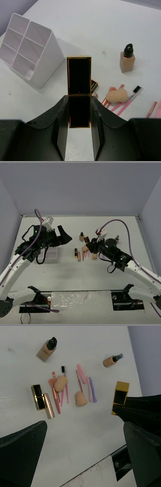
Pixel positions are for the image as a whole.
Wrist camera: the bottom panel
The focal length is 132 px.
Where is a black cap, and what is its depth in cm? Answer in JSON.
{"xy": [52, 343], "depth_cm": 34.3}
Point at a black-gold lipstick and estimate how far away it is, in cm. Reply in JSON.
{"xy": [37, 396], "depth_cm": 37.6}
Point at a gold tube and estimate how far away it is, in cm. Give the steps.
Position in the image: (49, 407)
Endpoints: (44, 393), (51, 418)
Span in pixels = √((51 − 44)² + (418 − 393)²) = 26 px
True span ≈ 7.9 cm
Distance from the camera = focal length × true span / span in pixels = 132 × 7.9 / 26 = 40.1 cm
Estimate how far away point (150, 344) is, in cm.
71.2
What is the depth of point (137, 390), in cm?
72.3
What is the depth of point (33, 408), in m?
0.388
